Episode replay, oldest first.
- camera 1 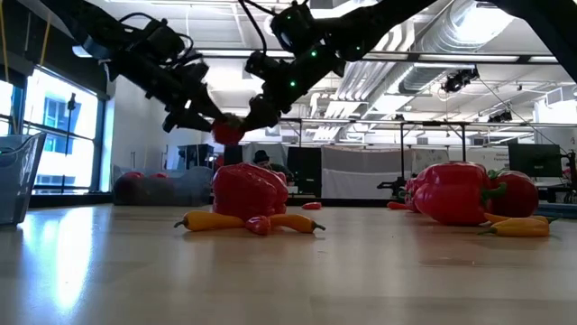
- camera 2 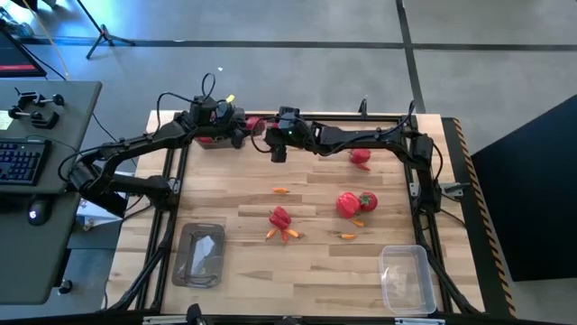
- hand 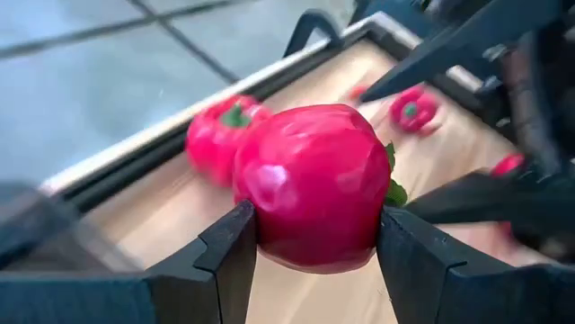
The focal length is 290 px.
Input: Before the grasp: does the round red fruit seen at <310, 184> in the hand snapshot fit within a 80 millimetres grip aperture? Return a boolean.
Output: True
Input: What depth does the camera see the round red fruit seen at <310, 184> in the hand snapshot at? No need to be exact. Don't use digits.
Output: Ninety millimetres.
